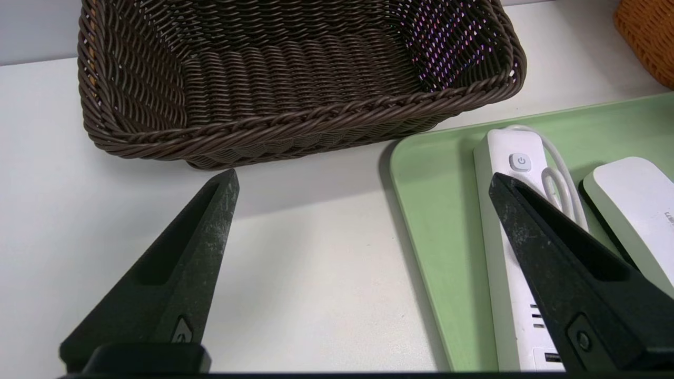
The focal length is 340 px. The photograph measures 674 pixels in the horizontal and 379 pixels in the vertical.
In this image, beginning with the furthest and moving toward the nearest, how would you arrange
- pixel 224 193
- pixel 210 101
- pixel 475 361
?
pixel 210 101, pixel 475 361, pixel 224 193

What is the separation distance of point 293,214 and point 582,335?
0.773 feet

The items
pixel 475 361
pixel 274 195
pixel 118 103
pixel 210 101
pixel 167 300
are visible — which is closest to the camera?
pixel 167 300

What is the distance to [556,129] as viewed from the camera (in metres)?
0.336

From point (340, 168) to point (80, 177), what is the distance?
9.18 inches

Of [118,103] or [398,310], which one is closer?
[118,103]

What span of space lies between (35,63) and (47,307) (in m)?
0.261

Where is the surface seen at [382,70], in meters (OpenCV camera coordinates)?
(0.047, -0.124, 0.347)

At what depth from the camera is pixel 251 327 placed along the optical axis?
0.832 feet

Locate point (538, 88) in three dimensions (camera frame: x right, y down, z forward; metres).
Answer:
(0.216, -0.110, 0.360)

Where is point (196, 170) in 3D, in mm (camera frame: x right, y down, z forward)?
(-127, -19, 306)

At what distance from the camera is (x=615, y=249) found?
11.18 inches

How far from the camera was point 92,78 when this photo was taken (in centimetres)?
21.8

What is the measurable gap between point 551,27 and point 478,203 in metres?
0.268

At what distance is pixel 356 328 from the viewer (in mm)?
256

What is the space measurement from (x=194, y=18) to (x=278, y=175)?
16.9 cm

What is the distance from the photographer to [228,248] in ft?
0.912

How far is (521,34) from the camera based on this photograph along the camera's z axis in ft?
1.297

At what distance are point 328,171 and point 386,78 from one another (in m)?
0.119

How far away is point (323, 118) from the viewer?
214 mm

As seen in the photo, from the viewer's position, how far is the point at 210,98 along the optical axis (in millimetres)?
324

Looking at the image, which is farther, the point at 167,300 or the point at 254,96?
the point at 254,96

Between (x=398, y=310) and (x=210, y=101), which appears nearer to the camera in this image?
(x=398, y=310)
